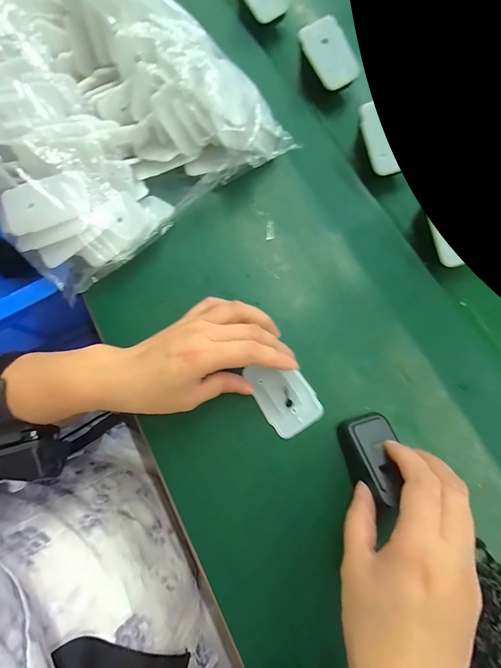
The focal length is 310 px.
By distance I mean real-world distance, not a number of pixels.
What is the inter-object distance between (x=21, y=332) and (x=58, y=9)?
288 mm

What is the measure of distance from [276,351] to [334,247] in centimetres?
12.7

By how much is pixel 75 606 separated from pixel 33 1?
0.48 meters

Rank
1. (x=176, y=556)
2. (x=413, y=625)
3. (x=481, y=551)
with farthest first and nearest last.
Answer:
1. (x=176, y=556)
2. (x=481, y=551)
3. (x=413, y=625)

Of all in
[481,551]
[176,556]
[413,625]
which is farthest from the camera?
[176,556]

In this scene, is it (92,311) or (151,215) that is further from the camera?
(92,311)

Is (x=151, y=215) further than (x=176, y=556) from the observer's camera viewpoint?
No

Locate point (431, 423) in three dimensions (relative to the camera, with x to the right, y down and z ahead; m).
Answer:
(0.150, 0.074, 0.253)

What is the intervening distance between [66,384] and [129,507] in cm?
15.8

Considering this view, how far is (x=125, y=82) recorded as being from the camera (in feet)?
0.86

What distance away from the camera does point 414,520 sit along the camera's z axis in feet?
0.56

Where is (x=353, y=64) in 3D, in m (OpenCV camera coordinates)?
(0.105, -0.276, 0.314)

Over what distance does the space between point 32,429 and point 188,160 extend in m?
0.28

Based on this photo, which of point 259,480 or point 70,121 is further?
point 259,480

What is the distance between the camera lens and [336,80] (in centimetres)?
31.7

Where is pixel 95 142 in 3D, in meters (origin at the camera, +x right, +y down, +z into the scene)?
(-0.130, -0.160, 0.255)

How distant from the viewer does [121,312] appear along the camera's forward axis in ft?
1.08

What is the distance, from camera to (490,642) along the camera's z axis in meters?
0.21

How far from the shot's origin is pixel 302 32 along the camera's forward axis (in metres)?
0.30

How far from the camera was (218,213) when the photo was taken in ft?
1.01

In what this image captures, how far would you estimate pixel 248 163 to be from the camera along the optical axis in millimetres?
297

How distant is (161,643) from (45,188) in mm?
386

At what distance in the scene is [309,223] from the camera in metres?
0.30
